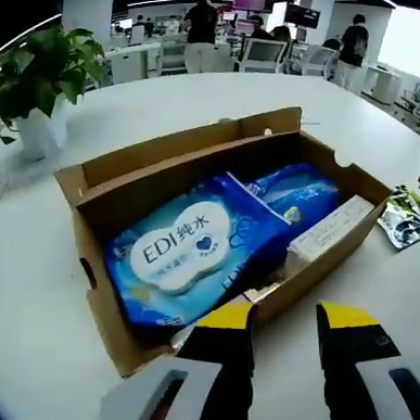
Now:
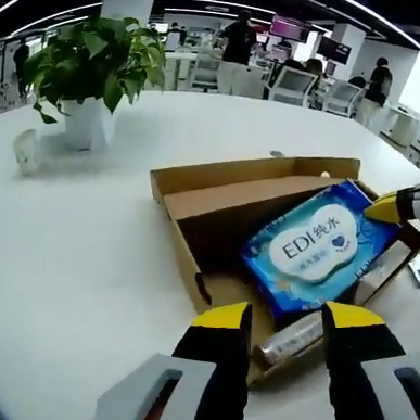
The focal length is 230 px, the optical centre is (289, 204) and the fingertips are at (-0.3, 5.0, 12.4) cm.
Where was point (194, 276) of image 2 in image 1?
[81, 261]
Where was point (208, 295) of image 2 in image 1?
[96, 280]
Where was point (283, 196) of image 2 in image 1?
[205, 157]
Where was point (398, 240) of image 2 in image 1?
[356, 195]
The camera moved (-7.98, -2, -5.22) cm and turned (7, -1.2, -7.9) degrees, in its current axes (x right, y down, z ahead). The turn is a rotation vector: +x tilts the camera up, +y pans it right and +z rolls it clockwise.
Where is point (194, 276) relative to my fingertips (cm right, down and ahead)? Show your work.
In image 1: (81, 261)
Lens distortion: too large to triangulate
Depth ≈ 15.8 cm
Right of the camera ≈ -7.2 cm
Down from the camera ≈ 5.4 cm
From the fingertips = (right, down, depth) − fingertips = (-7.2, 5.4, 15.8) − (-0.3, 5.0, 12.4) = (-6.9, 0.4, 3.4) cm
Between the fingers? no
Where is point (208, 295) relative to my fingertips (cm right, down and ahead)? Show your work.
In image 1: (96, 280)
Lens distortion: too large to triangulate
Depth ≈ 16.1 cm
Right of the camera ≈ -6.3 cm
Down from the camera ≈ 7.1 cm
From the fingertips = (right, down, depth) − fingertips = (-6.3, 7.1, 16.1) − (-0.3, 5.0, 12.4) = (-6.0, 2.1, 3.7) cm
Between the fingers? no
